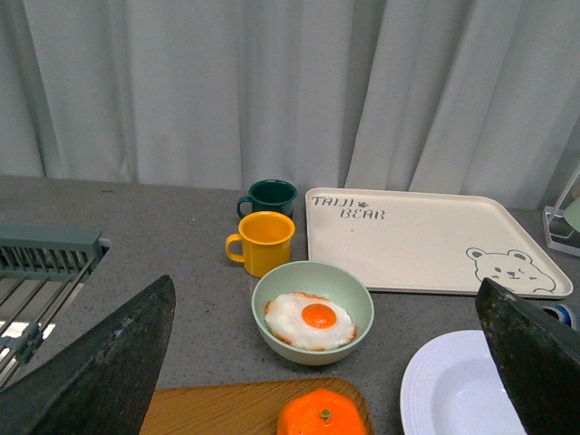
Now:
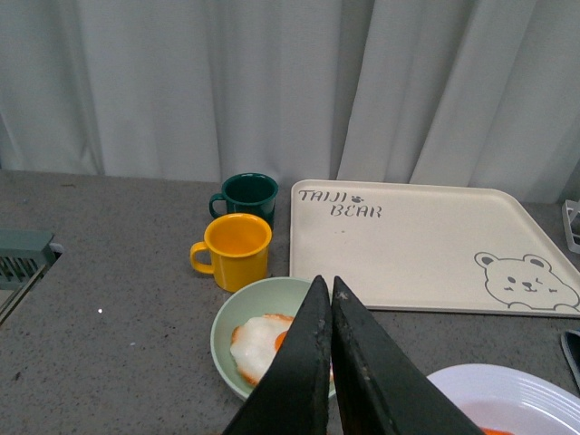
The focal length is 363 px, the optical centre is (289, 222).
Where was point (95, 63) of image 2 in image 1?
[140, 86]
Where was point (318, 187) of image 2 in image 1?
[328, 194]
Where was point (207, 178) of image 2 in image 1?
[230, 186]
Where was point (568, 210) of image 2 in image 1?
[547, 214]
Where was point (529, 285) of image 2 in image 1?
[513, 273]
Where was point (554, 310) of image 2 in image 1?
[533, 293]
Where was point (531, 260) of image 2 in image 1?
[515, 254]
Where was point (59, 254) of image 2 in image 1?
[107, 248]
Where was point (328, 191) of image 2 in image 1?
[337, 198]
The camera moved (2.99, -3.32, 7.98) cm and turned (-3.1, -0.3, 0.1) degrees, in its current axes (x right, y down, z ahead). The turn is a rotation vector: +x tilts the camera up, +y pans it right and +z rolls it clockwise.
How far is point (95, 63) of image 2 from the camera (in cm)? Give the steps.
Match in image 1: (140, 86)
Lens distortion: small
With the camera's turn undone = (140, 86) rotated by (3.1, 0.3, -0.1) degrees = (139, 64)
Disparity in x = 139 - 95 = 44 px
Pixels from centre = 139 - 289 = -150 px
Depth = (focal length * move right - pixels from centre * move ahead) / disparity = (363 * 2.99 - (-150) * 7.98) / 44 = (1085.37 - (-1197)) / 44 = 2282.37 / 44 = 51.9 cm
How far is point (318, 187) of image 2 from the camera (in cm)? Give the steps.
Match in image 1: (328, 194)
Lens distortion: small
With the camera's turn undone = (328, 194) rotated by (3.1, 0.3, -0.1) degrees = (330, 174)
Disparity in y = 174 - 187 = -13 px
Pixels from centre = 174 - 222 = -48 px
Depth = (focal length * move down - pixels from centre * move ahead) / disparity = (363 * (-3.32) - (-48) * 7.98) / (-13) = (-1205.16 - (-383.04)) / (-13) = -822.12 / (-13) = 63.2 cm
